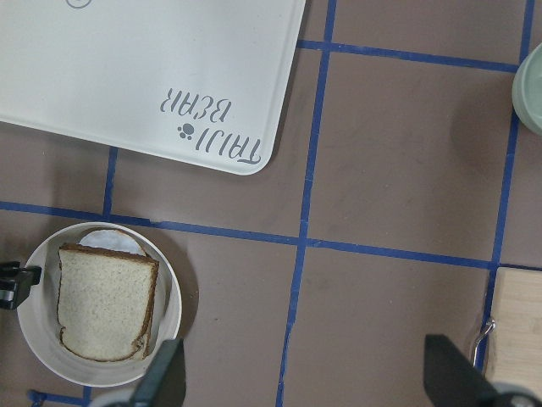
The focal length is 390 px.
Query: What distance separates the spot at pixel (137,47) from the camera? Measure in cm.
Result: 47.7
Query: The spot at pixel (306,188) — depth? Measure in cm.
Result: 48.2
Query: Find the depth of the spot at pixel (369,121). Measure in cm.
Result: 47.7
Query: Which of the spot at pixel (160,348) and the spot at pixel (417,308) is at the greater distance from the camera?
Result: spot at pixel (417,308)
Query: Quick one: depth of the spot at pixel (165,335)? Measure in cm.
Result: 48.6
